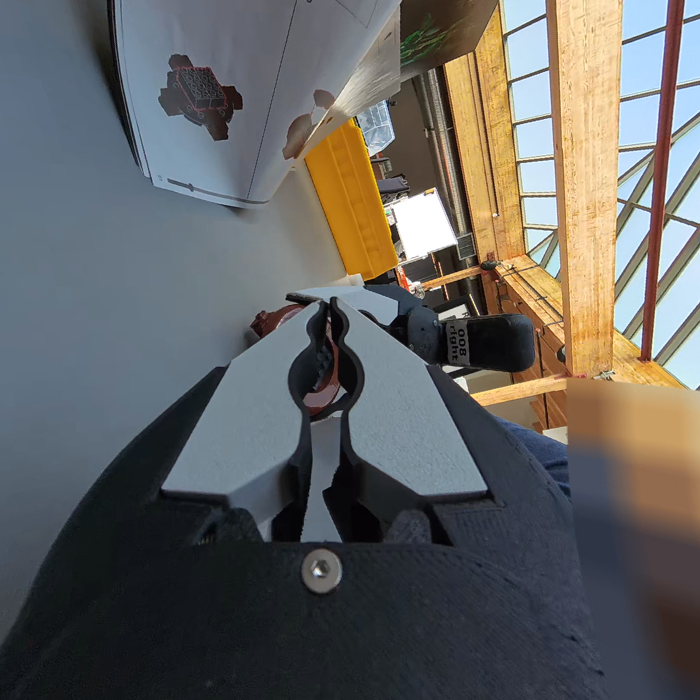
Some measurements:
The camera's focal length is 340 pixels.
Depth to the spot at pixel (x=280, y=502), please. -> Approx. 2.9 inches.
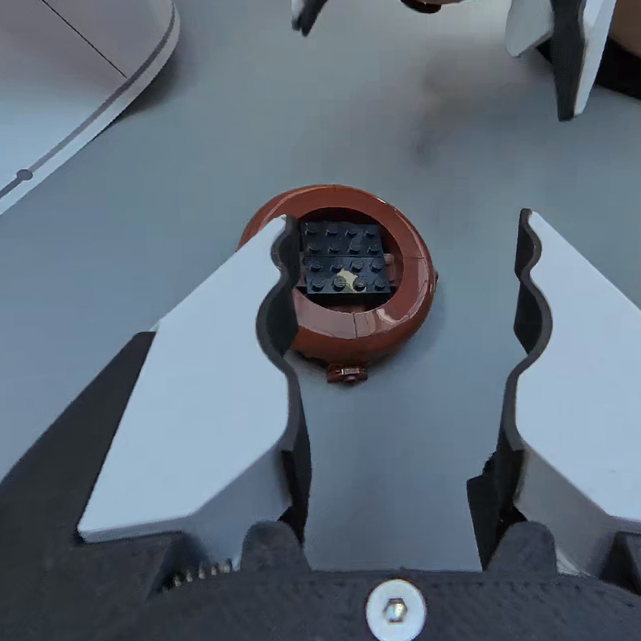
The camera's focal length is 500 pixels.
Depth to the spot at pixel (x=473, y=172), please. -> Approx. 10.1 inches.
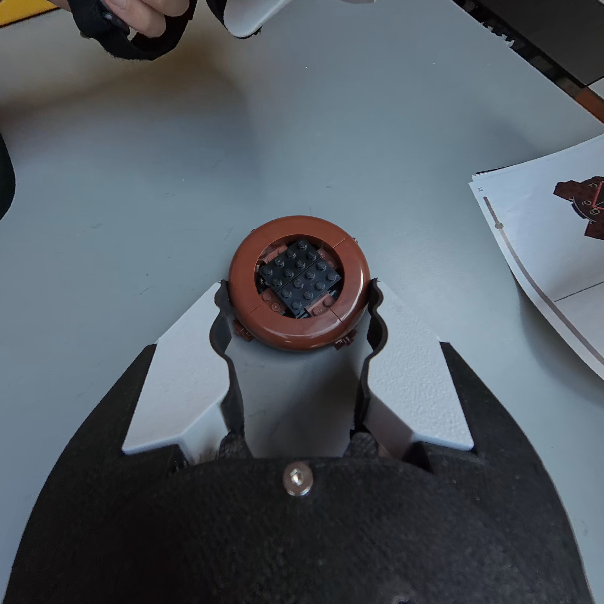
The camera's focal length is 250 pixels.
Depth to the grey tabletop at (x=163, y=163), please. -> Approx. 7.0 inches.
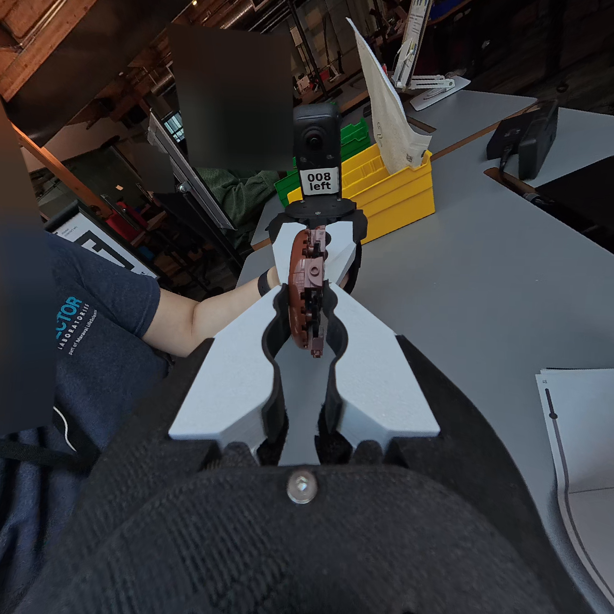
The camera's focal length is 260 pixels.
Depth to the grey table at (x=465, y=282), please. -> Approx. 13.1 inches.
